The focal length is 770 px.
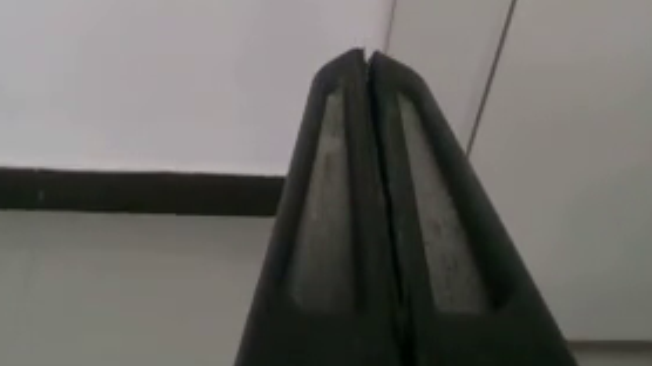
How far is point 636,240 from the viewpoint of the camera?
24.43 inches

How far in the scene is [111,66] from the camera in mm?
750

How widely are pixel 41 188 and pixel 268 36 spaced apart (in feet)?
1.05

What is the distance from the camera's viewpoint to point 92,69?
75.0cm

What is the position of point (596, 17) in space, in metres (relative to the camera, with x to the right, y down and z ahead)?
(0.161, -0.099, 0.448)

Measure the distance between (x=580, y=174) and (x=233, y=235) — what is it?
1.450 feet

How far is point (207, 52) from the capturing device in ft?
2.46

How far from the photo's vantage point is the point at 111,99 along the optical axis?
0.78 meters

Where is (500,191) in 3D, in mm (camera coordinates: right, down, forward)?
(126, 4, 556)

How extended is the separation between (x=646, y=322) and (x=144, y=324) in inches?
19.48

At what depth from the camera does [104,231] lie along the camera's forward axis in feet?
2.83

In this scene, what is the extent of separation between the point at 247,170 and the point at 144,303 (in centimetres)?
18.4

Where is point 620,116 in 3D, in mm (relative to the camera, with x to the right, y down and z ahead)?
(198, -46, 513)

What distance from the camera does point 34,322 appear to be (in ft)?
2.61

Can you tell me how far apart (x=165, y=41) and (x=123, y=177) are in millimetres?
185

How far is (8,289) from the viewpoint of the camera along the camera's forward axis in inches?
31.92

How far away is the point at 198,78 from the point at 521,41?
0.40 metres

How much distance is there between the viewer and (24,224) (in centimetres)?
85.6
